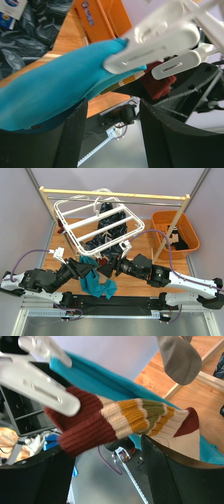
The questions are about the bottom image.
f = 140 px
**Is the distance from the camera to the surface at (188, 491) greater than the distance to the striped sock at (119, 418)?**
nope

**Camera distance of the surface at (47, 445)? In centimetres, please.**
around 80.6 cm

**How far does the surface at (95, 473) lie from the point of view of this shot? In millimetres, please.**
around 647 mm

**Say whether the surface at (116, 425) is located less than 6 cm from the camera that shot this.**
nope

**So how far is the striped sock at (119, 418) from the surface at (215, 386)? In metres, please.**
around 0.429 m

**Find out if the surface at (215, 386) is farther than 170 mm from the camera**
yep

